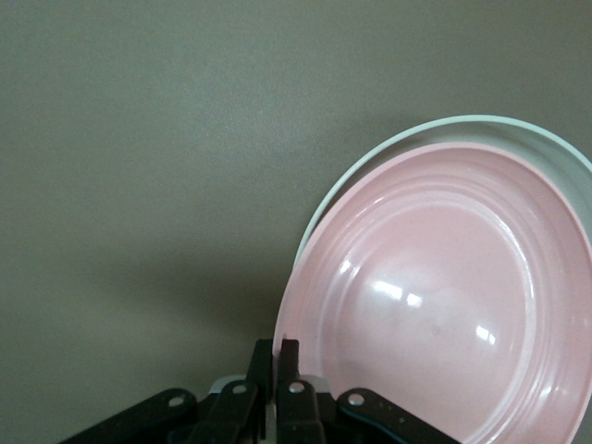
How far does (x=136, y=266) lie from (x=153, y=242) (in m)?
0.017

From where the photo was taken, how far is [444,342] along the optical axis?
8.47 inches

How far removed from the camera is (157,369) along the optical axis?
0.699 feet

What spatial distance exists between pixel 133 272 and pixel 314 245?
0.108 meters

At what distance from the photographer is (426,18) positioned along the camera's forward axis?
20.8 centimetres

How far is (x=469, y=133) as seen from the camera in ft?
0.684

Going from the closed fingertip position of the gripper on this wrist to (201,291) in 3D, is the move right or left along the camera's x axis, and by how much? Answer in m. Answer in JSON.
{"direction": "left", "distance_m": 0.047}

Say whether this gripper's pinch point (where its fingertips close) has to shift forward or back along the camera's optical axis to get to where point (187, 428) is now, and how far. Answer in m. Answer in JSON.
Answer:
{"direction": "back", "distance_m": 0.058}

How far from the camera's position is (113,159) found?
20.3cm

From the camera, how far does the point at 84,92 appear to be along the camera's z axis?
7.84 inches

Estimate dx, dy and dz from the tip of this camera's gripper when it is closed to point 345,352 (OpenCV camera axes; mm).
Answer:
(37, 10, 39)

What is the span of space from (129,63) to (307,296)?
0.164 metres

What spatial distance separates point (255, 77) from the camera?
20.5 cm

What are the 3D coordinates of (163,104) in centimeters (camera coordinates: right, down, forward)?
(-7.7, -6.9, 20.2)

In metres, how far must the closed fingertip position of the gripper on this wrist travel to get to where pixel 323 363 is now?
0.043

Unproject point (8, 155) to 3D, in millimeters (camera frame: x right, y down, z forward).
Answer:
(-162, -39, 199)

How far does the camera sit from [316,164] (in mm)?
210

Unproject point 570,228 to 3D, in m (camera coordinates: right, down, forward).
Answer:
(0.164, 0.002, 0.215)

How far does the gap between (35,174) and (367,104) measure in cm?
19.4

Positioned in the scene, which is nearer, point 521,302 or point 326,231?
point 326,231

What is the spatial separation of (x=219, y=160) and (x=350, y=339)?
0.127m

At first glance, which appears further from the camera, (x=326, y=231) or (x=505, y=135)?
(x=505, y=135)

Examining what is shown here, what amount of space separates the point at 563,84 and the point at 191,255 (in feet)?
0.811

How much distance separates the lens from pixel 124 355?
211mm
